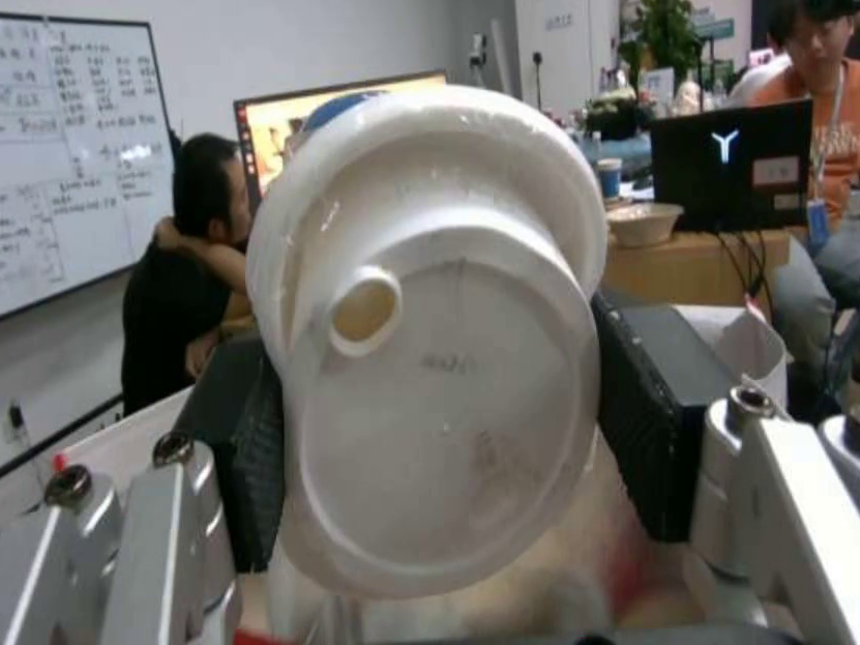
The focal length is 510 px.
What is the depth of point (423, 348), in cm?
9.7
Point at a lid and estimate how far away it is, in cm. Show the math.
Pixel: (437, 346)
Opposite edges: (269, 358), (595, 325)
Size in the image = sqrt((595 - 269)^2 + (358 - 325)^2) = 328 px
Real size ≈ 6.5 cm
Distance = focal length * real size / size in the image = 510 * 6.5 / 328 = 10.1 cm
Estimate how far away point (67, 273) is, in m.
2.116
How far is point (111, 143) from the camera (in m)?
2.272
